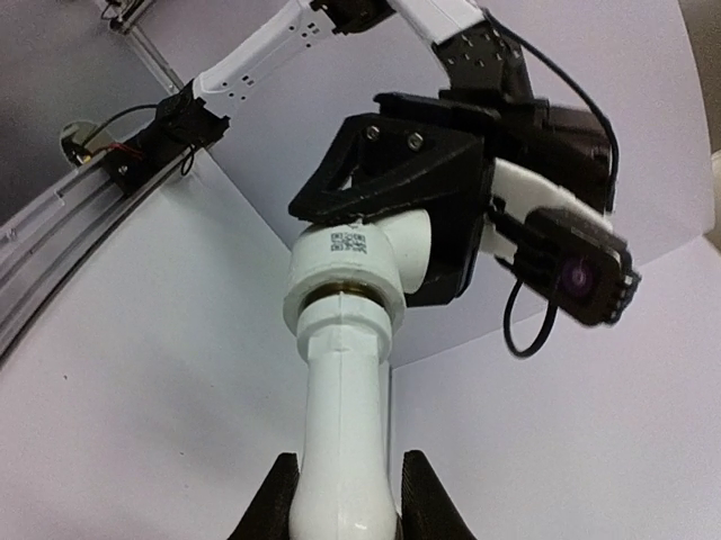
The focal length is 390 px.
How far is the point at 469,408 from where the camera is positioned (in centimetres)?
83.8

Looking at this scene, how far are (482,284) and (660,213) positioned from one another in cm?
48.7

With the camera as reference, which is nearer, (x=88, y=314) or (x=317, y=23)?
(x=88, y=314)

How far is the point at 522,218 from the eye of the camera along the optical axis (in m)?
0.169

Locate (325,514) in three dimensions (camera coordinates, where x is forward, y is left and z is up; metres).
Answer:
(0.063, 0.005, -0.046)

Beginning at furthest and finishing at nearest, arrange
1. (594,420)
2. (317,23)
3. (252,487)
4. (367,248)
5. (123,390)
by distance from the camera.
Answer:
(594,420)
(252,487)
(317,23)
(123,390)
(367,248)

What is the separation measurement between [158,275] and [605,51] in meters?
0.840

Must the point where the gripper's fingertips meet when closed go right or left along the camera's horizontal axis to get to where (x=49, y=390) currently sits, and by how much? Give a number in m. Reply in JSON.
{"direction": "left", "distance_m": 0.305}

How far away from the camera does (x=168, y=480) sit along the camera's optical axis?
361 mm

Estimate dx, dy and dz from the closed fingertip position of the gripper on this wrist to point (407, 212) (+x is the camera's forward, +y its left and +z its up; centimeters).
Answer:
(4.6, -1.8, 7.3)

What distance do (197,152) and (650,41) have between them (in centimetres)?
90.7

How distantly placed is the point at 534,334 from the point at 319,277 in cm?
91.3

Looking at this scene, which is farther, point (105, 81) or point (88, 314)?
point (105, 81)

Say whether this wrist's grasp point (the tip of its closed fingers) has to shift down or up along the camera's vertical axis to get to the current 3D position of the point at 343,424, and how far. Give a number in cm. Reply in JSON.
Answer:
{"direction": "up", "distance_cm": 1.8}

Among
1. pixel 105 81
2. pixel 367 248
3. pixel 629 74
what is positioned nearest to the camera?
pixel 367 248

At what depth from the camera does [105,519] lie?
10.83 inches

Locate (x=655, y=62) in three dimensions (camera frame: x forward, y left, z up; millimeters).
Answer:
(514, -584, 403)

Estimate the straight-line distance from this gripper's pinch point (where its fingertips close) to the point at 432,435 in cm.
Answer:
83.5

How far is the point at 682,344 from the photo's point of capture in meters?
0.603

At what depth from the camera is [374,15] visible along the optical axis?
15.38 inches

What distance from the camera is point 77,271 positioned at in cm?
37.8

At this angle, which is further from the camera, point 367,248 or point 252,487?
point 252,487

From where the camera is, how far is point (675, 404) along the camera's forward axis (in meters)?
0.536

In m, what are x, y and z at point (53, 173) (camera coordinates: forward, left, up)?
(0.379, 0.376, 0.123)

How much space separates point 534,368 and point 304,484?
2.872ft

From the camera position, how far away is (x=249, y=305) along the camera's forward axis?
633 millimetres

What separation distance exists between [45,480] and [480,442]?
0.781 meters
